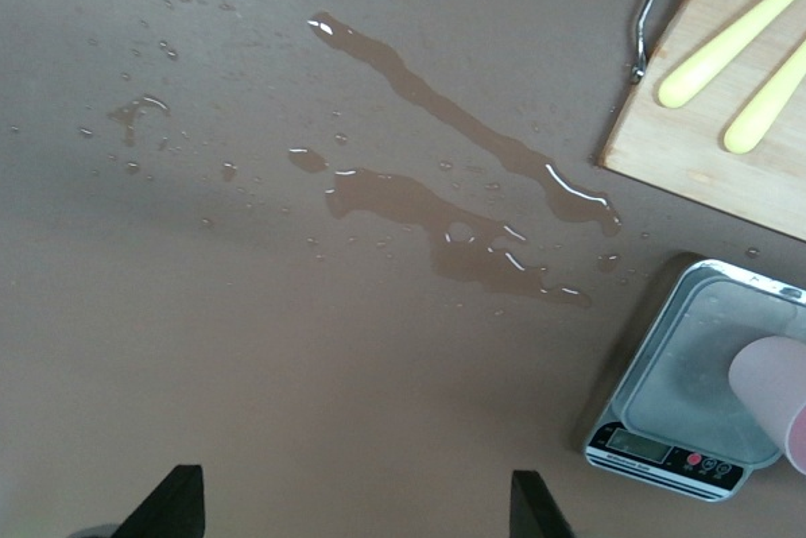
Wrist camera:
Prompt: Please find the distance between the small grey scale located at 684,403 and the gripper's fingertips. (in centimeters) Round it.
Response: 35 centimeters.

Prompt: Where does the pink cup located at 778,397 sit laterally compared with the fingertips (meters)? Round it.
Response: Right by 0.26 meters.

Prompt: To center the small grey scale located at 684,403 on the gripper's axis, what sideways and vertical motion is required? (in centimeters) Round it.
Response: Right by 24 centimeters, down by 4 centimeters.

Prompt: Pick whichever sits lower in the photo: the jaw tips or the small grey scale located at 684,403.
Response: The jaw tips.

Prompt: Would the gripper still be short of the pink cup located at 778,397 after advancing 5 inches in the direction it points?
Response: Yes.

